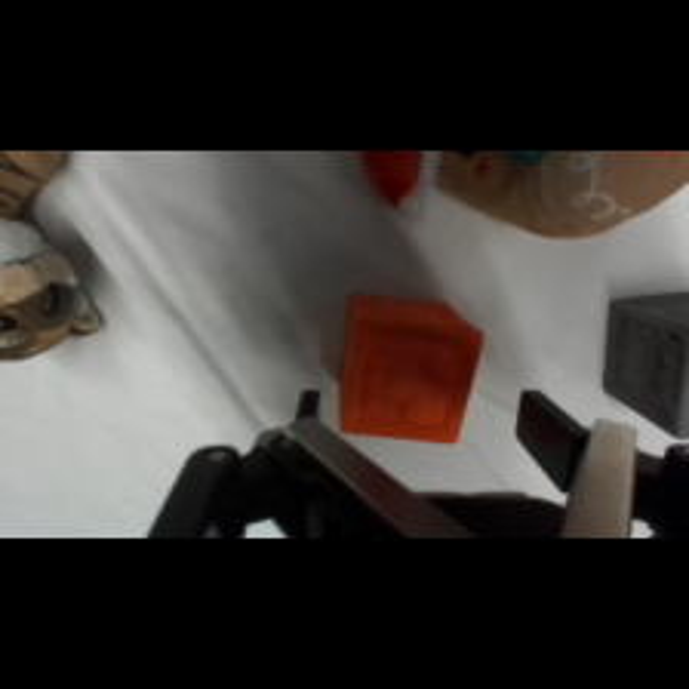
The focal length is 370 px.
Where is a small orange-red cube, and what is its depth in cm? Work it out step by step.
Location: (407, 370)
Edges: (344, 362), (472, 378)
Apparent span = √((472 − 344)² + (378 − 362)²) = 129 px
True span ≈ 5.7 cm
Depth = focal length × true span / apparent span = 370 × 5.7 / 129 = 16.3 cm
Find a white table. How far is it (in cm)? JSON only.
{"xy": [186, 386], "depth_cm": 21.7}
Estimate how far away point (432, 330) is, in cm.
15.7
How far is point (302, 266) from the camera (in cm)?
19.6
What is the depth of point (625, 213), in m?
0.126
